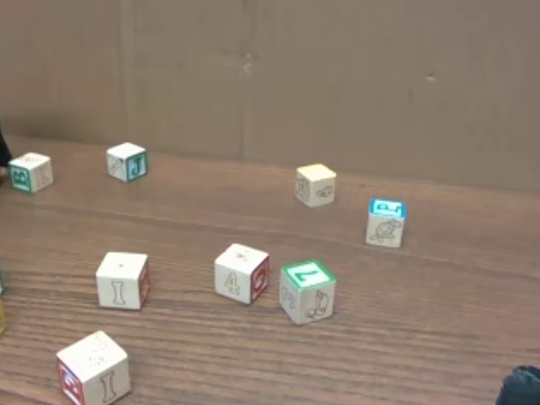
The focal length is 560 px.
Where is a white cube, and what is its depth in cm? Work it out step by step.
Position in the image: (95, 376)
Opposite edges: (63, 391), (124, 352)
Size in pixels = √((124 - 63)² + (391 - 352)²) = 72 px
Actual size ≈ 4.1 cm
Depth = focal length · actual size / size in pixels = 560 · 4.1 / 72 = 31.9 cm
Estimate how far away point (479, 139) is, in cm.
56.8
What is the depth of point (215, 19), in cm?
58.9
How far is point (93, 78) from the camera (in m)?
0.661
